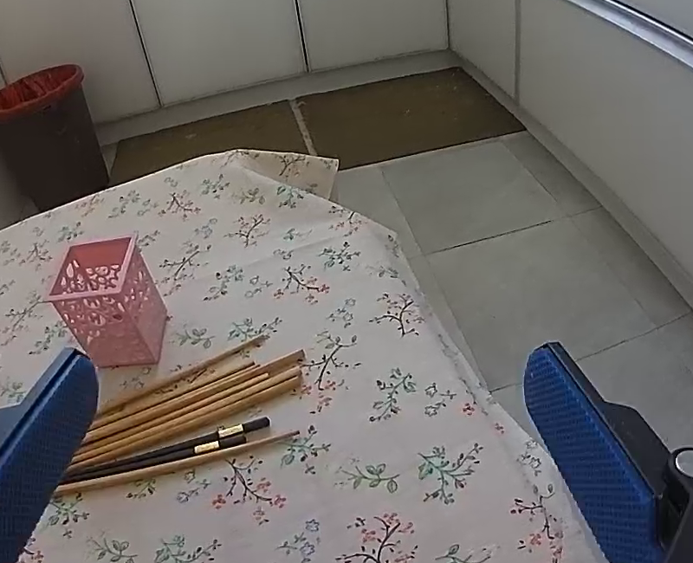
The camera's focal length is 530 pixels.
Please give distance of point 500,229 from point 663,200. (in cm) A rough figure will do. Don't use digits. thirty-two centimetres
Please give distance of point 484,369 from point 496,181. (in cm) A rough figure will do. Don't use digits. forty-six centimetres
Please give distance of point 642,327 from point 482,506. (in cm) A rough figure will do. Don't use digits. fifty-four centimetres
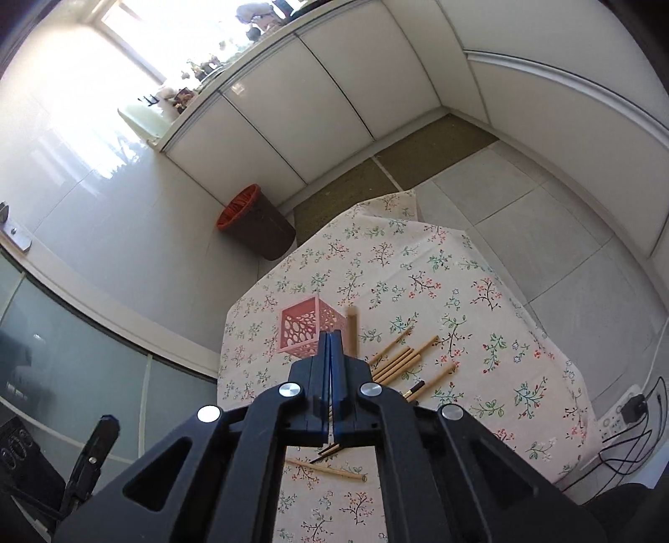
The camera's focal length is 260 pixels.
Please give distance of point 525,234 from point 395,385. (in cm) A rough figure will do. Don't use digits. fifty-seven centimetres
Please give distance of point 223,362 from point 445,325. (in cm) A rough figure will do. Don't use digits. fifty-three centimetres
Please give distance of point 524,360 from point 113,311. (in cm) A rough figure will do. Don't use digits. seventy-four centimetres
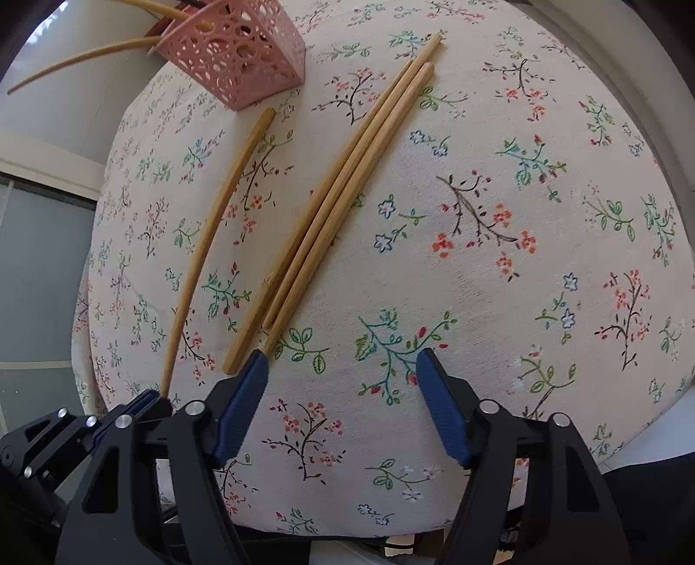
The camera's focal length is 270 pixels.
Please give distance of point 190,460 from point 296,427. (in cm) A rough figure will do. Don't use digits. nine centimetres
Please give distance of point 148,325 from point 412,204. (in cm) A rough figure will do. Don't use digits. twenty-three centimetres
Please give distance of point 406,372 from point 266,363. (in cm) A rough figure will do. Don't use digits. seven centimetres
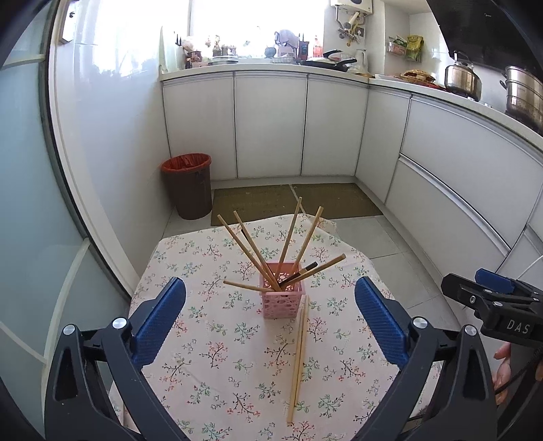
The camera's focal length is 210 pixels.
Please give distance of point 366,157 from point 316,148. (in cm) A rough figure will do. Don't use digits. thirty-three centimetres
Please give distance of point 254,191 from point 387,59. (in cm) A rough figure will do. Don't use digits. one hundred forty-five centimetres
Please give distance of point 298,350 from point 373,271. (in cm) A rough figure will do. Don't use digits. twenty-nine centimetres
